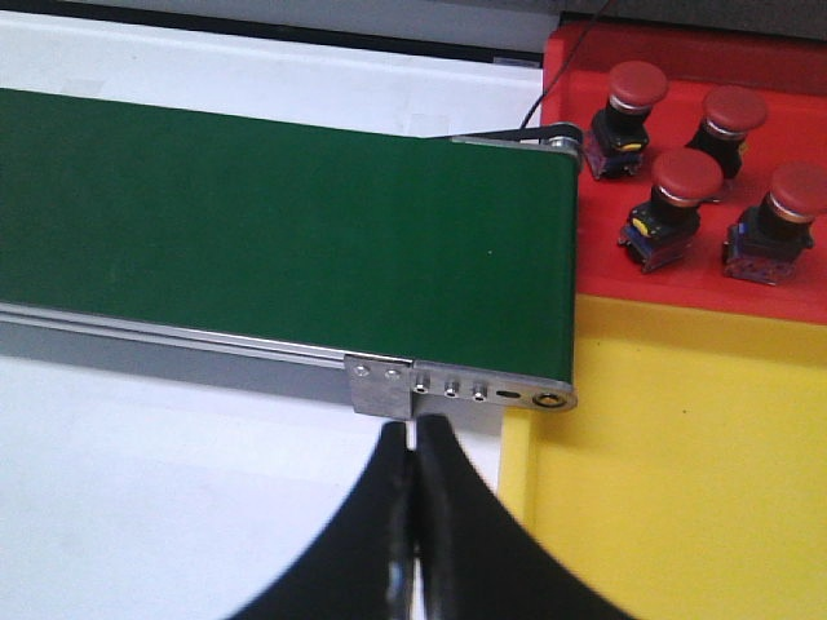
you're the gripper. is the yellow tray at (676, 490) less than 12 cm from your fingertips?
No.
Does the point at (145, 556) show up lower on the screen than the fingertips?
Yes.
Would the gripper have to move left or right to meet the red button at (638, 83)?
The red button at (638, 83)? right.
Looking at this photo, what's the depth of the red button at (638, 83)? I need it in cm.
39.8 cm from the camera.
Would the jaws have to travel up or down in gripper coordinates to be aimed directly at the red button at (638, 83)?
In the gripper's frame, pointing straight at the red button at (638, 83) requires the gripper to move up.
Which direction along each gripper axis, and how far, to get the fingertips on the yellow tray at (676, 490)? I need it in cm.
It's 13.7 cm right, 14.4 cm down and 18.4 cm forward in the gripper's frame.
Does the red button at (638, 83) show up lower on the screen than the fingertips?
No.
